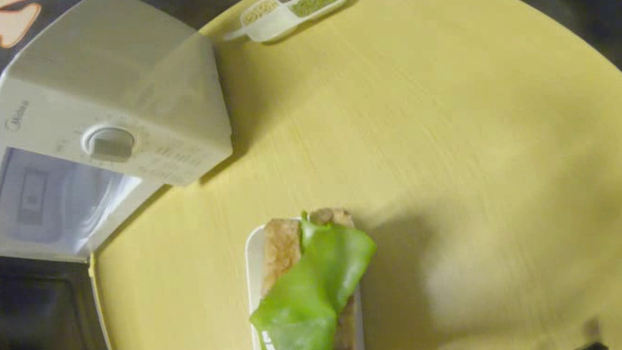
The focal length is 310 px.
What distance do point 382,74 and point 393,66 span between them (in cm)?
1.5

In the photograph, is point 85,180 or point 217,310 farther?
point 85,180

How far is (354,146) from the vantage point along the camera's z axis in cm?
24.9

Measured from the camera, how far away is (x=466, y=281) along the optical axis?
170 millimetres

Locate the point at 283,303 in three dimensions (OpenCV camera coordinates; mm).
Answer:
(-10, 50, 94)

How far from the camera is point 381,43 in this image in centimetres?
27.5

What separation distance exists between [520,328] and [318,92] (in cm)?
28.4

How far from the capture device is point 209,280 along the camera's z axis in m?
0.279

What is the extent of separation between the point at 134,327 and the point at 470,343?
1.429 ft

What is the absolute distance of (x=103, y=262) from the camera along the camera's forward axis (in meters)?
0.420

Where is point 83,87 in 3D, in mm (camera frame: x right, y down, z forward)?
(-154, -83, 156)

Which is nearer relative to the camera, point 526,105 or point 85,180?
point 526,105

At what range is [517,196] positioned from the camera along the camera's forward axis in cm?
17.3

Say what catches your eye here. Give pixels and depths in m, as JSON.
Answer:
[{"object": "food", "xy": [309, 320], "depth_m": 0.089}, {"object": "smooth pale wooden table", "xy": [499, 162], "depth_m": 0.187}, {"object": "boxy white microwave oven", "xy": [107, 115], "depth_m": 0.183}]

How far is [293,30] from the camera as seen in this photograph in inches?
13.56

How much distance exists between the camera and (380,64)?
26.6 cm

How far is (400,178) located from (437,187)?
0.030 meters
